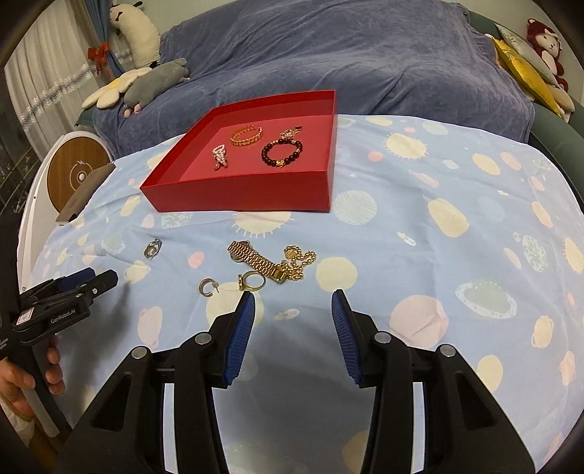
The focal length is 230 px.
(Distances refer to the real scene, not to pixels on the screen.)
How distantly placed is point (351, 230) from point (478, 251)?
0.133 meters

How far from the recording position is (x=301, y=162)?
279 mm

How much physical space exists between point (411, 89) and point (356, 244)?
0.735 metres

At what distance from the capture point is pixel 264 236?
0.216m

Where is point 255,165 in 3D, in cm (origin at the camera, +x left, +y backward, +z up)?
(5.0, -29.6, 9.7)

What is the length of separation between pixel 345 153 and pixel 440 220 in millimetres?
151

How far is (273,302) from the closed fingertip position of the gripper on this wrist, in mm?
51

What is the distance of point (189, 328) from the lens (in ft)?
0.556

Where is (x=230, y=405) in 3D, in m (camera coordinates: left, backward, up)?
(0.045, -0.127, -0.124)

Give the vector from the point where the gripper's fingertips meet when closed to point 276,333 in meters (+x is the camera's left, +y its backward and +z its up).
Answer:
(0.013, -0.029, -0.037)

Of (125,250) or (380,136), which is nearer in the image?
(125,250)

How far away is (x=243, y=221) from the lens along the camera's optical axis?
232 millimetres

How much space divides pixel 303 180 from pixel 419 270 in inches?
5.03

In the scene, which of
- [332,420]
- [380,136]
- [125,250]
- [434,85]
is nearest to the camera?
[332,420]

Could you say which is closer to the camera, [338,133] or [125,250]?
[125,250]

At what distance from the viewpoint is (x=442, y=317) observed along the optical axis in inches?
5.43

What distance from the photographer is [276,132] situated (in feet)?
1.128

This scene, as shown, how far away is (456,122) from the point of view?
0.582 metres

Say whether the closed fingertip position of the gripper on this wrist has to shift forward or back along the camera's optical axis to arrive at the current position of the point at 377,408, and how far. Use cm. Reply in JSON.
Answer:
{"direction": "back", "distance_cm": 8.3}

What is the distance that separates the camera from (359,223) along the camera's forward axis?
208 millimetres

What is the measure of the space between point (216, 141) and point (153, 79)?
3.361 ft

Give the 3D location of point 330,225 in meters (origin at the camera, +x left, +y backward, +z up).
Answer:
(-0.037, -0.212, 0.011)

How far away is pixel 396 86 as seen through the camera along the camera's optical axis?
0.590 metres

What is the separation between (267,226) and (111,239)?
0.805ft

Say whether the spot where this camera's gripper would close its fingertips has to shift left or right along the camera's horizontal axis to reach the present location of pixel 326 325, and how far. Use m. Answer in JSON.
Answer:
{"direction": "right", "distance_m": 0.025}

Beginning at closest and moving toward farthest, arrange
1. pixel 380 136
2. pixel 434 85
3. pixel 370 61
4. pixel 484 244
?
pixel 484 244 < pixel 380 136 < pixel 434 85 < pixel 370 61
